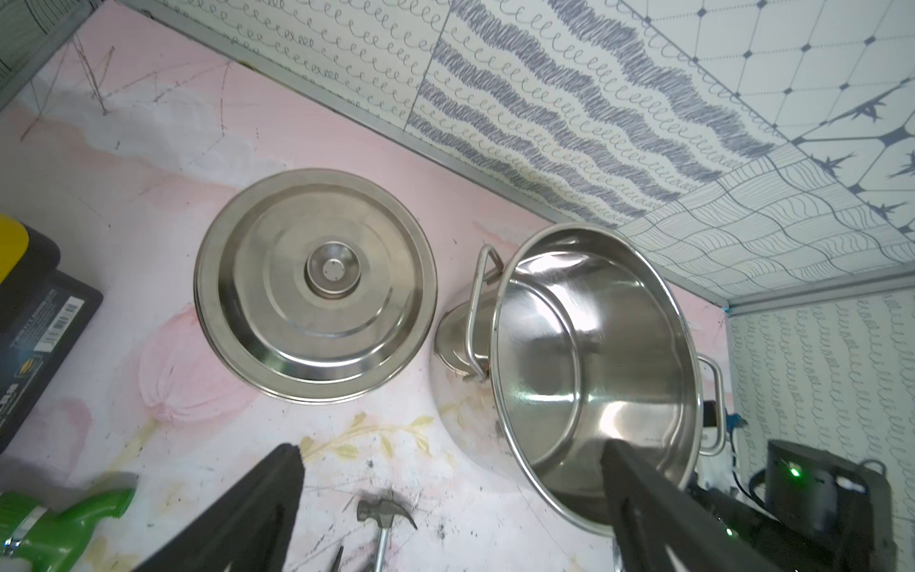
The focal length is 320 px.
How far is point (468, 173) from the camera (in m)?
0.53
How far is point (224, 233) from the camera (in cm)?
34.9
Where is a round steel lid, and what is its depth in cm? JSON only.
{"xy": [316, 287], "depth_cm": 35.5}
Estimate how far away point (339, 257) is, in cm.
38.0
